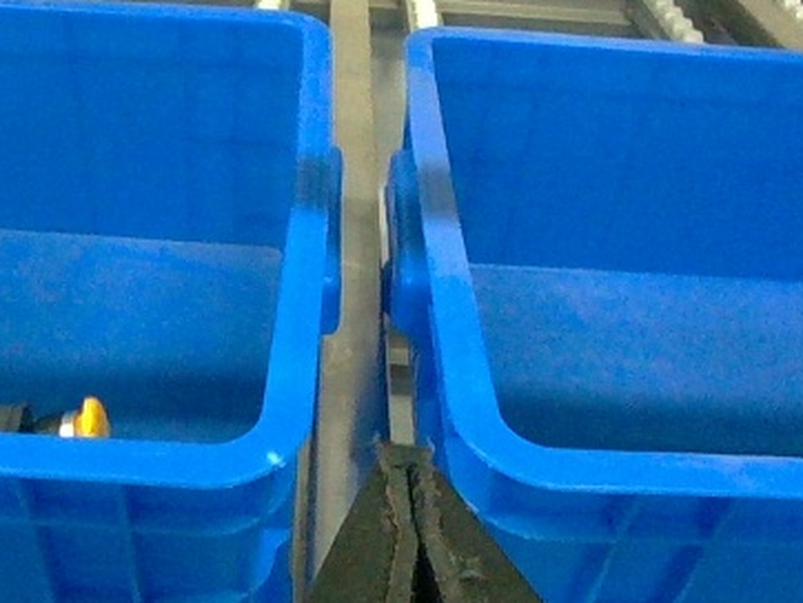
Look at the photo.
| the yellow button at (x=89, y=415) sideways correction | left by 12.0 cm |
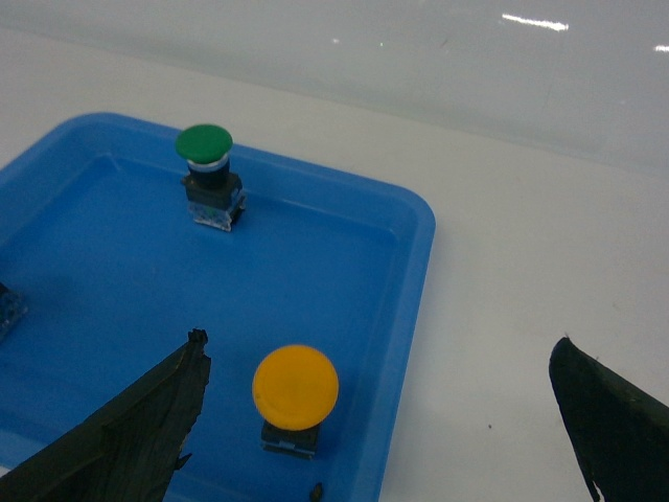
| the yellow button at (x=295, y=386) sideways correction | left by 3.0 cm |
